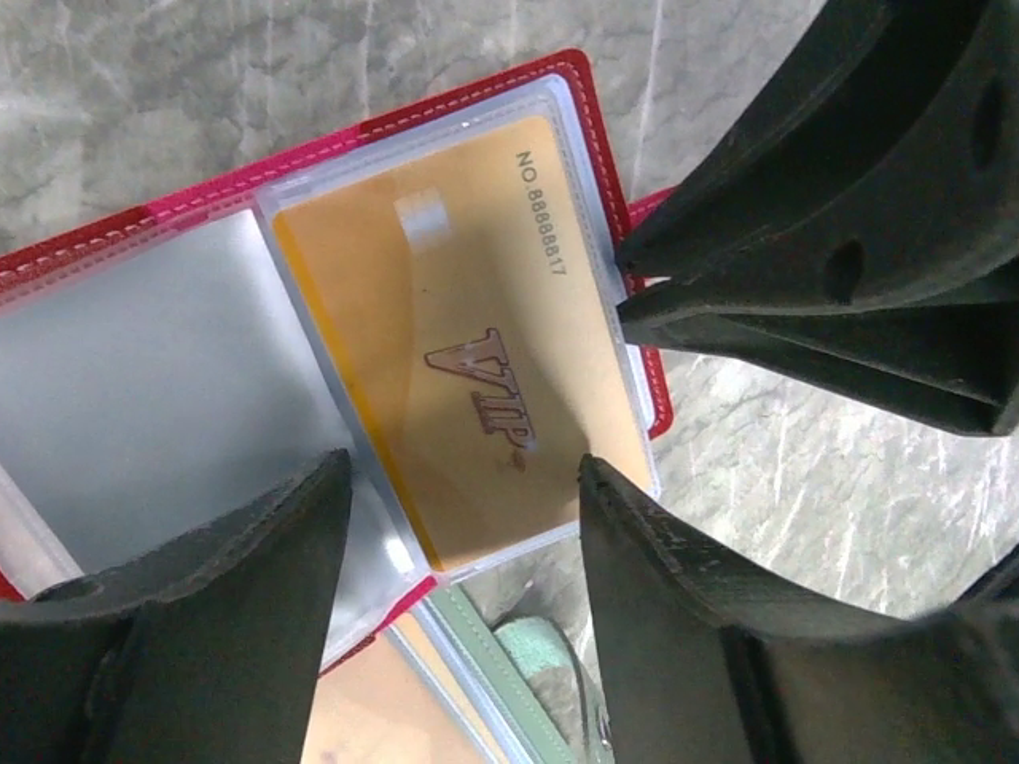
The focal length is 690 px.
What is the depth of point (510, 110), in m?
0.136
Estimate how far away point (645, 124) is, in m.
0.176
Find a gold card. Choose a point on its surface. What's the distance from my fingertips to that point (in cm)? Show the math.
Where the fingertips would meet: pixel (462, 467), depth ≈ 14.9 cm
Gold card: pixel (438, 255), depth ≈ 13.6 cm
Forward = object depth − fingertip depth = 13.6 − 14.9 = -1.3 cm
Right of the fingertips ≈ -0.4 cm
Down from the fingertips ≈ -4.3 cm
Straight-line distance = √(forward² + right² + down²) = √((-1.3)² + (-0.4)² + (-4.3)²) = 4.5 cm
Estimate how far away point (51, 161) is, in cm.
11.7
